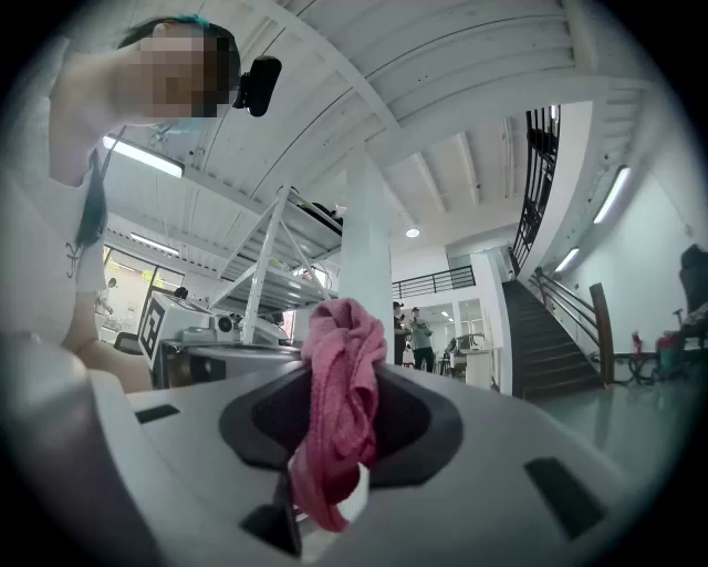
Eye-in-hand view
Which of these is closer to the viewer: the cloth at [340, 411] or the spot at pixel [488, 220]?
the cloth at [340, 411]
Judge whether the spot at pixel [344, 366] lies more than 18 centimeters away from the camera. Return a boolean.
false
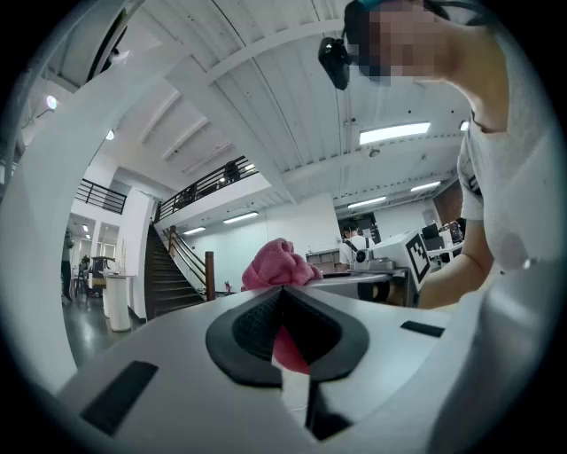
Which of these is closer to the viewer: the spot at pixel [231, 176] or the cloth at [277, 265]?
the cloth at [277, 265]
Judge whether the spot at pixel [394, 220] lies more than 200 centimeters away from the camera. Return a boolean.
true
